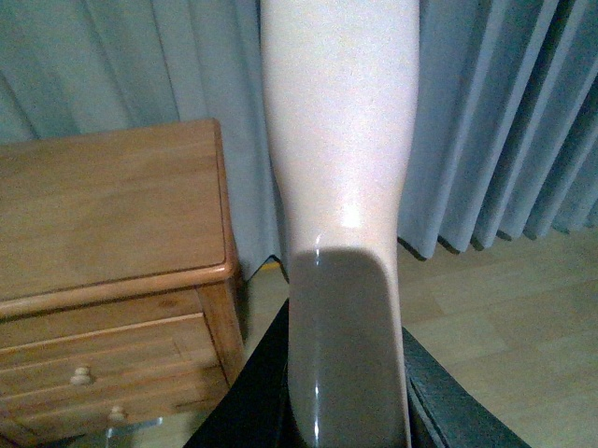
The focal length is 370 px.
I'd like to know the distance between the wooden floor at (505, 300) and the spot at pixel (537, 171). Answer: Around 35.9 centimeters.
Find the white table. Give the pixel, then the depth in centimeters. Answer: The camera can't see the white table from here.
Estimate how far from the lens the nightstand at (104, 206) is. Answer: I'd estimate 54.0 centimeters.
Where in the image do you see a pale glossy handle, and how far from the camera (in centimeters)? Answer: (340, 140), 7.9 centimeters
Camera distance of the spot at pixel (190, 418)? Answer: The spot at pixel (190, 418) sits about 78.4 centimeters away.
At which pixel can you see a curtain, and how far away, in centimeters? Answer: (495, 120), 85.8 centimeters
